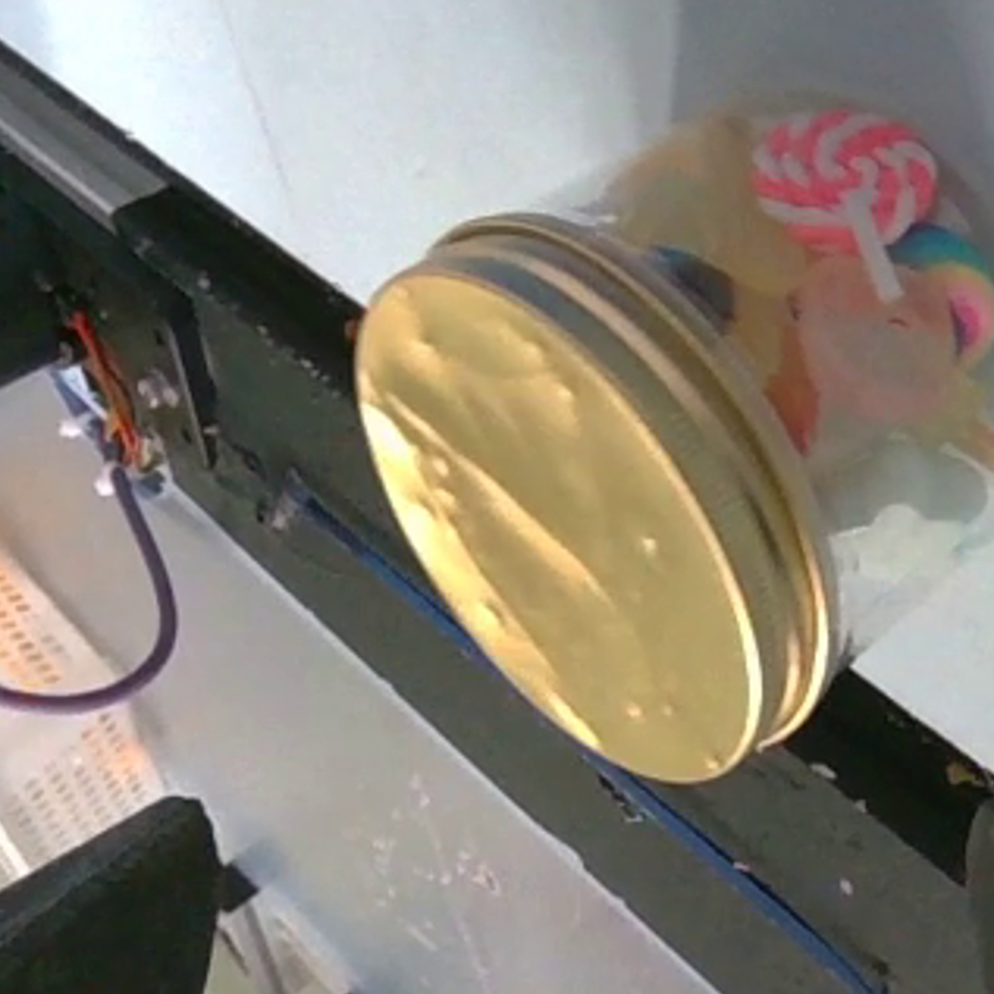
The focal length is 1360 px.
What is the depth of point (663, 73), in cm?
21.5
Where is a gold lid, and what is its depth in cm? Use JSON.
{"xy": [597, 506], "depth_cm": 17.3}
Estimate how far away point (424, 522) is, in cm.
21.6
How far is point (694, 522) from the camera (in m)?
0.160
